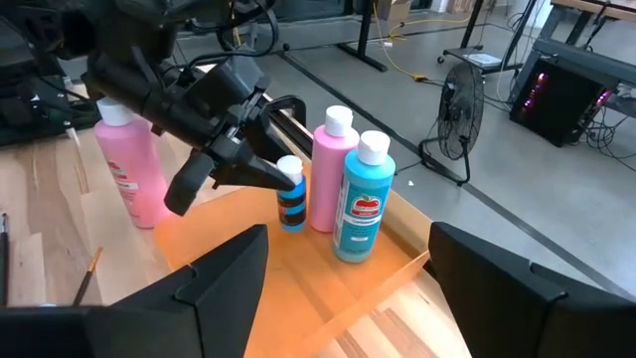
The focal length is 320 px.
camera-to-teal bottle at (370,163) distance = 29.8cm
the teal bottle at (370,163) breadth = 4.8cm
